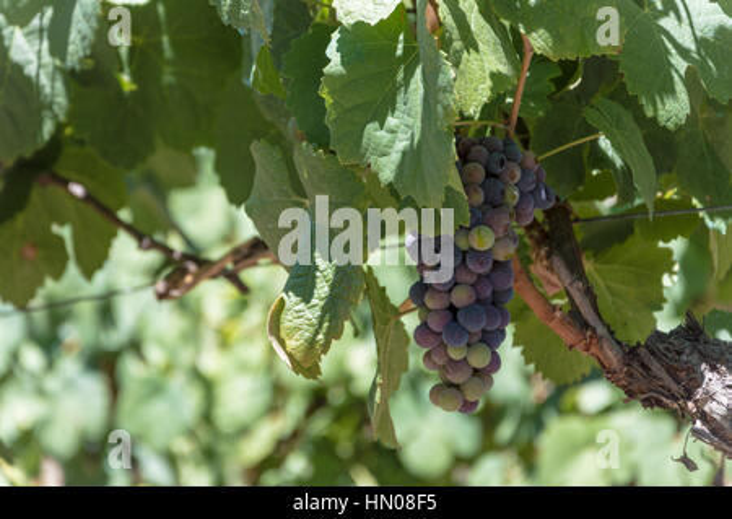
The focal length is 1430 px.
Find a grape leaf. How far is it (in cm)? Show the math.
Position in the image: (386, 358)
Endpoints: (370, 269), (387, 446)
Apparent size = √((387 − 370)² + (446 − 269)²) = 178 px
Physical size ≈ 11.0 cm
Depth = focal length × physical size ÷ apparent size = 1430 × 11.0 ÷ 178 = 88.4 cm
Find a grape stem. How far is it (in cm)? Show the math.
Position in the image: (521, 83)
Endpoints: (511, 137), (527, 38)
Apparent size = √((527 − 511)² + (137 − 38)²) = 100 px
Physical size ≈ 5.8 cm
Depth = focal length × physical size ÷ apparent size = 1430 × 5.8 ÷ 100 = 82.9 cm
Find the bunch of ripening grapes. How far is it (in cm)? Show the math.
Position in the image: (477, 270)
Endpoints: (448, 410), (509, 140)
Apparent size = √((509 − 448)² + (410 − 140)²) = 277 px
Physical size ≈ 16.3 cm
Depth = focal length × physical size ÷ apparent size = 1430 × 16.3 ÷ 277 = 84.1 cm
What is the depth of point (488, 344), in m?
0.84
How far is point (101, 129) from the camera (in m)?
1.14
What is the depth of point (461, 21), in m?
0.78
